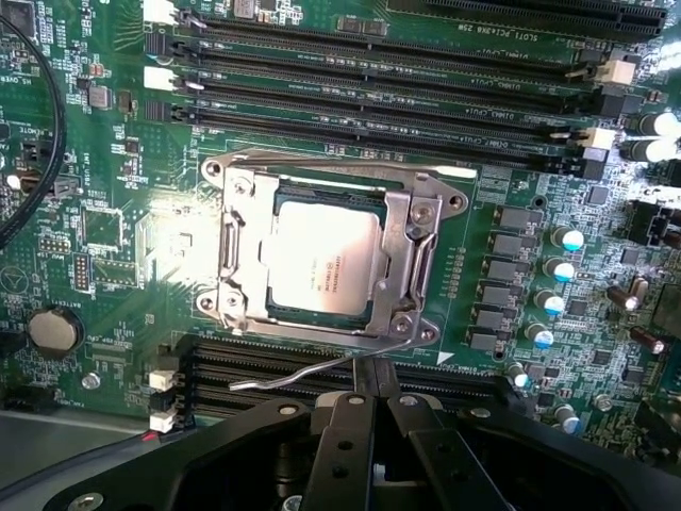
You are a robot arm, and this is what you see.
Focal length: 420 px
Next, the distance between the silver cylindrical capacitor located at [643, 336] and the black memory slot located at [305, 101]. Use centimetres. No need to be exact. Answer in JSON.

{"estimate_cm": 16}

